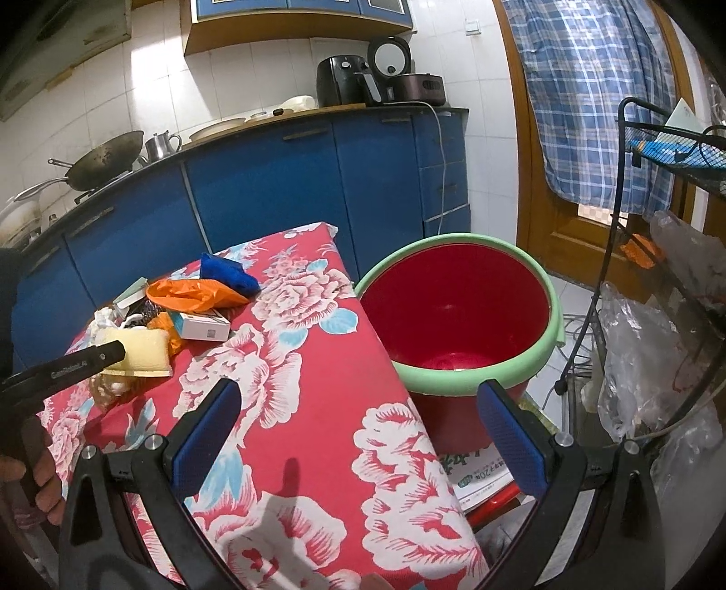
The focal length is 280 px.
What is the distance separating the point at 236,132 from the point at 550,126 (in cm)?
117.2

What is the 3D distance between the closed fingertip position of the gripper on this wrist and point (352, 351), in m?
0.081

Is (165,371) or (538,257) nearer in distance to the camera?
(165,371)

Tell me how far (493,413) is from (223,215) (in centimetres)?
76.2

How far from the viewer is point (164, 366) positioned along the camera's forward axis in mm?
214

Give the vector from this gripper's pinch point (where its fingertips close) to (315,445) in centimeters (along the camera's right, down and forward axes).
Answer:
(-2.9, 4.9, 1.9)

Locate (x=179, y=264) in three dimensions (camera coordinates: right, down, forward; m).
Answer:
(-0.488, -0.099, 0.630)

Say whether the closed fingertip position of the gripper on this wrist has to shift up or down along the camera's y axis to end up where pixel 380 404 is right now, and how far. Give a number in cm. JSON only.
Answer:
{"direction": "down", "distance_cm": 2.8}

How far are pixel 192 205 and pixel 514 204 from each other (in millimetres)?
1331

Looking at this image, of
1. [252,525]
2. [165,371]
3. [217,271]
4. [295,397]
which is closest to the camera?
[252,525]

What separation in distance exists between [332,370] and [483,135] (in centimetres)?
137.2

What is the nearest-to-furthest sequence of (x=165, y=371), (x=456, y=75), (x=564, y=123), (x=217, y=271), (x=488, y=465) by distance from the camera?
1. (x=165, y=371)
2. (x=217, y=271)
3. (x=488, y=465)
4. (x=564, y=123)
5. (x=456, y=75)

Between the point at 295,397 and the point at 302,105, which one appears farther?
the point at 302,105

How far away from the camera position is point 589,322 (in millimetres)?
514

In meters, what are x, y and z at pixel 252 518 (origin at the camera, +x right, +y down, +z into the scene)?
(-0.059, 0.117, 0.108)

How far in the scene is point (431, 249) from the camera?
0.385 m

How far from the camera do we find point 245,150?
2.057 ft

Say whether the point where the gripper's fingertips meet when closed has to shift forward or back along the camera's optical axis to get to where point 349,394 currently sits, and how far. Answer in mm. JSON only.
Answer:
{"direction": "forward", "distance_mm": 48}

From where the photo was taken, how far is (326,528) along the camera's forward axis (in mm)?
103

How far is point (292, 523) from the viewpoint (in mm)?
106

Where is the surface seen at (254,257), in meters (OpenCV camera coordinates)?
(-0.171, -0.070, 0.419)

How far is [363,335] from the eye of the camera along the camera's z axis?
223 mm

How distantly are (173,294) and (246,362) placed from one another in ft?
0.372

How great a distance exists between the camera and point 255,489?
0.125m

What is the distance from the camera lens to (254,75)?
0.886m

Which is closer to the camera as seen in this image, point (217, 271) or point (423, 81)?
point (217, 271)

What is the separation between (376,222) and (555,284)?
2.942ft
